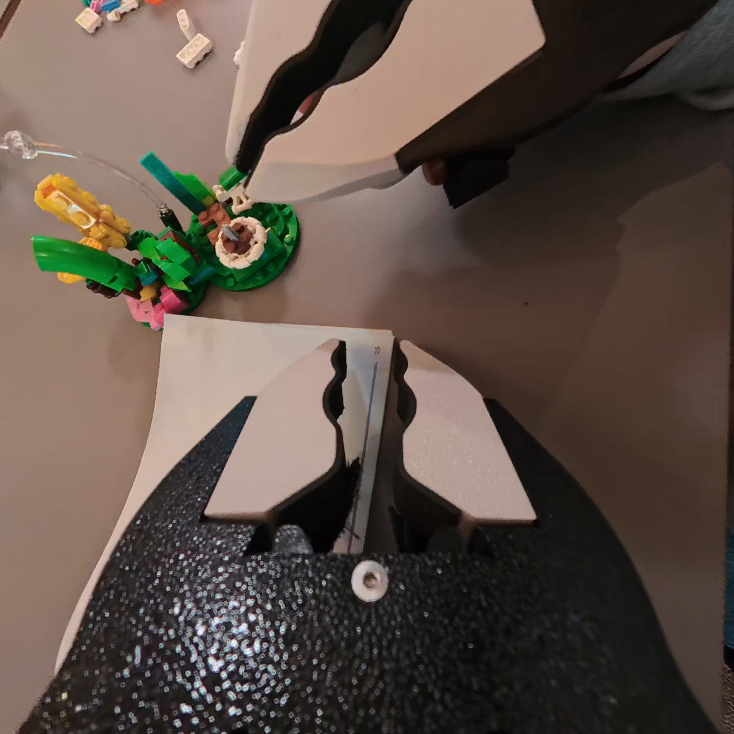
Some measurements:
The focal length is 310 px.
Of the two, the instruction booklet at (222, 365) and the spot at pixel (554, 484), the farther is the instruction booklet at (222, 365).
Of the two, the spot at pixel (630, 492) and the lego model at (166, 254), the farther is the lego model at (166, 254).
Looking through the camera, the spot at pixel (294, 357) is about 15.8 cm away.
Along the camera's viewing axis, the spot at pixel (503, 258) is 14.7 cm out.
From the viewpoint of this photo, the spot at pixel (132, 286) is 16.3 cm away.
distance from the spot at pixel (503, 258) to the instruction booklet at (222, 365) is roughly 15.2 cm
